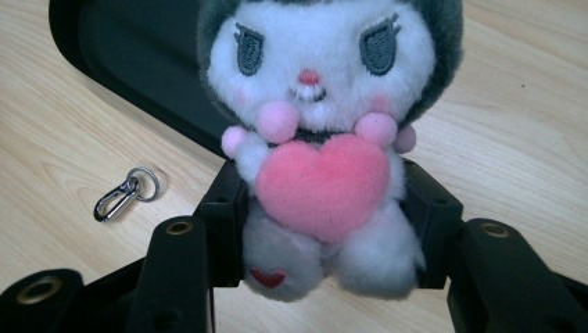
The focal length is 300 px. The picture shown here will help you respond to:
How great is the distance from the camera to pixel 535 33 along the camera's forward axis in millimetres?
223

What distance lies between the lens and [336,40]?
6.8 centimetres

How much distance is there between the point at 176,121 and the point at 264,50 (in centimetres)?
20.6

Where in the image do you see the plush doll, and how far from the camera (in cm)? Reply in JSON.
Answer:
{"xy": [319, 146], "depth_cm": 7.6}

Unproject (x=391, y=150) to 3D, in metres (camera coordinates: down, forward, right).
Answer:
(-0.005, 0.082, 0.027)

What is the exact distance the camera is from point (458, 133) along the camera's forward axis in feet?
0.724

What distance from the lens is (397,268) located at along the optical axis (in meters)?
0.070

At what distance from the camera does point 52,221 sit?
0.864 feet

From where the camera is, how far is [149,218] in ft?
0.819

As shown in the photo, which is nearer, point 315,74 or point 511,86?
point 315,74

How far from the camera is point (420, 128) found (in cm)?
22.6

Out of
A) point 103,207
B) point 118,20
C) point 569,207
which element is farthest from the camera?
point 118,20

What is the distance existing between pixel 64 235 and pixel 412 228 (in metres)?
0.295

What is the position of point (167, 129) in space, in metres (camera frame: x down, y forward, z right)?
(-0.032, 0.258, -0.108)

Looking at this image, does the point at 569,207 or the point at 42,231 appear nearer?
the point at 569,207

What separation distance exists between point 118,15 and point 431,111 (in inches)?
11.47

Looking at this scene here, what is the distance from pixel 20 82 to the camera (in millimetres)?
290
